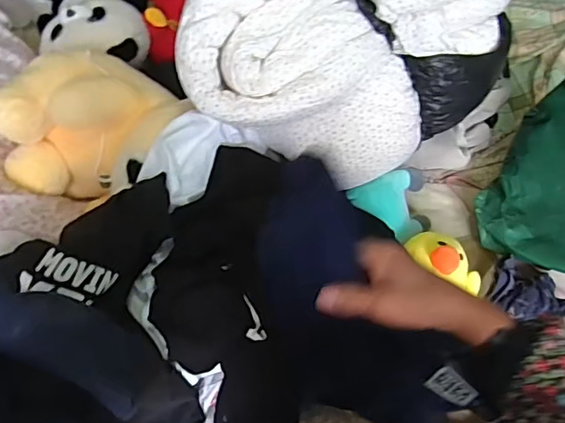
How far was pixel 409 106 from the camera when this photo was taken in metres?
0.878

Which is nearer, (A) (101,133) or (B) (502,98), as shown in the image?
(A) (101,133)

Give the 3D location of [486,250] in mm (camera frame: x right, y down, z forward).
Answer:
(391, 75, 936)

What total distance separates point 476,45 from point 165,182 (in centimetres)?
56.5

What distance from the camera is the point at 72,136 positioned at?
1.046 metres

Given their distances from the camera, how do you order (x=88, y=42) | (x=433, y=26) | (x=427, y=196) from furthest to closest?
(x=88, y=42)
(x=427, y=196)
(x=433, y=26)

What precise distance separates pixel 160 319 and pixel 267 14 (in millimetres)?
498

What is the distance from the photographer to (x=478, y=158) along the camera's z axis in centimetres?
109.7

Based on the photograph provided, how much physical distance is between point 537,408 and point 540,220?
671 mm

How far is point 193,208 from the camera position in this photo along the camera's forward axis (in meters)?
0.883

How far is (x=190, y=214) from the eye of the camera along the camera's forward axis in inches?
34.42

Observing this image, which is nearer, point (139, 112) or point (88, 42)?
point (139, 112)

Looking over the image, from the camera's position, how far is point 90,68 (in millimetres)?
986

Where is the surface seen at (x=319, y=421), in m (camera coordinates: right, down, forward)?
(0.063, 0.347, 0.835)

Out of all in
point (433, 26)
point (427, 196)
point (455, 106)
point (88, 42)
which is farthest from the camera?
point (88, 42)

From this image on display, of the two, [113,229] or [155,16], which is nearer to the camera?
[113,229]

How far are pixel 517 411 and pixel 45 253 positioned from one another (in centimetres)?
67.3

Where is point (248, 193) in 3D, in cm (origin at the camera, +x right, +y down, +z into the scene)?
(-5.0, -2.7, 87.4)

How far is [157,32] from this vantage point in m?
1.272

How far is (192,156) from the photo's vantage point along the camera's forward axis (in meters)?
0.906

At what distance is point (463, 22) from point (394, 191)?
0.307m

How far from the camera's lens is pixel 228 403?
81.8 centimetres

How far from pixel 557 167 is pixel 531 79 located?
36.9 centimetres
